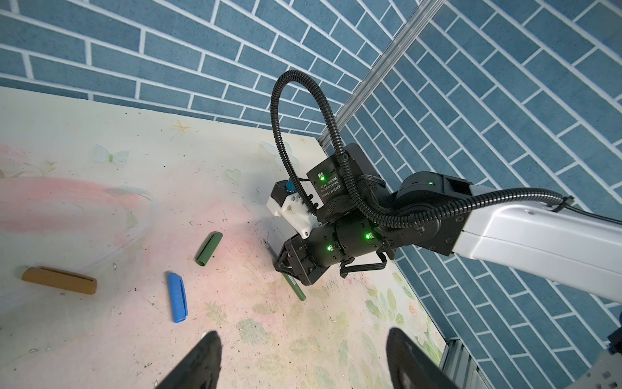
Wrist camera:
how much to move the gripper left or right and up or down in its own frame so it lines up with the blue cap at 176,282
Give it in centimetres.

Left by 16.3 centimetres and down by 11.7 centimetres.

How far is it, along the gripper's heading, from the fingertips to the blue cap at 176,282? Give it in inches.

6.2 inches.

